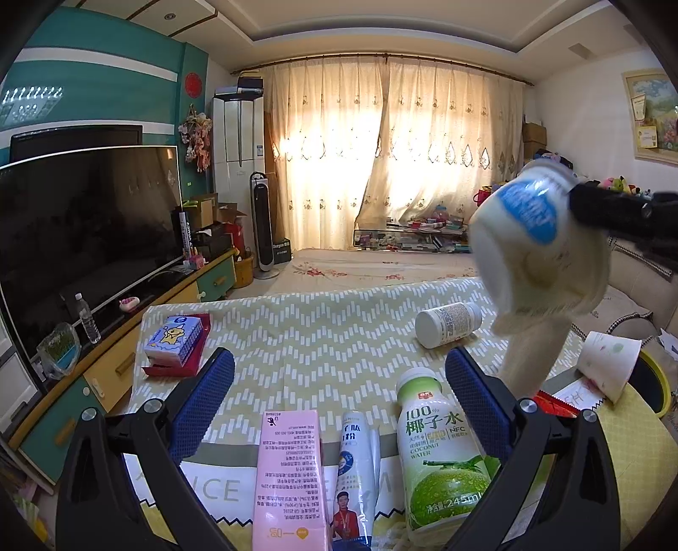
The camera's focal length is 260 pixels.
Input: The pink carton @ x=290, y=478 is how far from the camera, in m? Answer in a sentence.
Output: It's about 0.11 m away.
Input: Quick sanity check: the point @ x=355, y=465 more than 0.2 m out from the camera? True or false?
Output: False.
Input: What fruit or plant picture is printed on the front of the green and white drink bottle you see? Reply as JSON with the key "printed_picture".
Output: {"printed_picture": "green coconut"}
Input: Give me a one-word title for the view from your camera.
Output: Tabletop
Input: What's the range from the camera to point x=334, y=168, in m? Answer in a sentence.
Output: I'd say 2.54 m.
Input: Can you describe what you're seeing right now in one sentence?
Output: I see a living room with a cloth-covered table in front of me holding a pink box, a tube, bottles and other small items, with a large TV on the left and sunlit curtains at the back.
